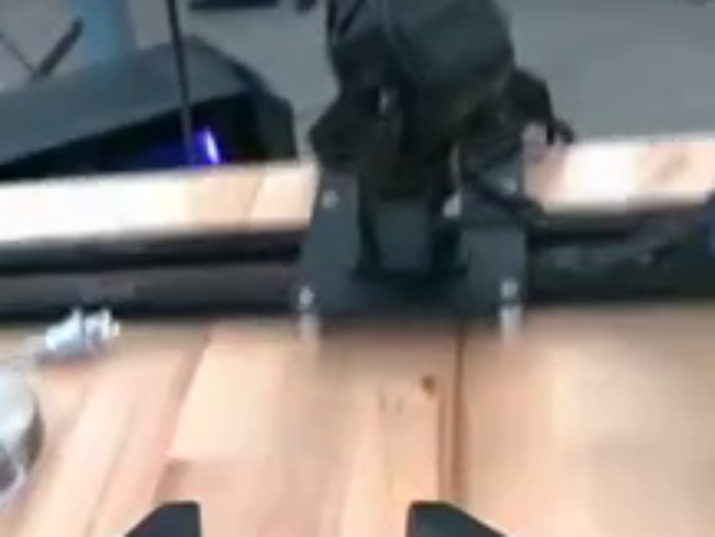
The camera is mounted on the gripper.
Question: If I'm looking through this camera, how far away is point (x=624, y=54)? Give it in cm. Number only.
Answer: 305.0

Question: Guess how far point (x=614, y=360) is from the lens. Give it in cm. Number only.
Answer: 54.9

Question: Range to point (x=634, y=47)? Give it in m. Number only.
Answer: 3.081

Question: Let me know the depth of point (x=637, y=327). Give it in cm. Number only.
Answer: 57.1

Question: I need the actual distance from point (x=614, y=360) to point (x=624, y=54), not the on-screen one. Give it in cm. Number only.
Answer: 263.8

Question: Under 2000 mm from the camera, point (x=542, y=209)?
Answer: Yes.

